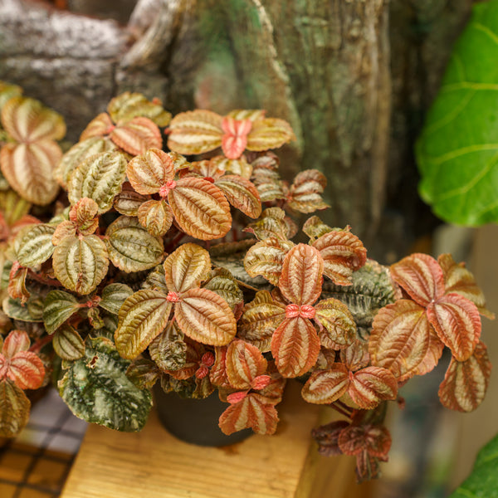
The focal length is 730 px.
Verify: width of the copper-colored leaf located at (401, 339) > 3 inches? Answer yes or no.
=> No.
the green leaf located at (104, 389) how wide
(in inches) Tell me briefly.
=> Maybe 1.8 inches.
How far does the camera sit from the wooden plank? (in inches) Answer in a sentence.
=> It's 20.2 inches away.
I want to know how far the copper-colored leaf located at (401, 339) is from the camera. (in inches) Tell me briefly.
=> Looks like 17.4 inches.
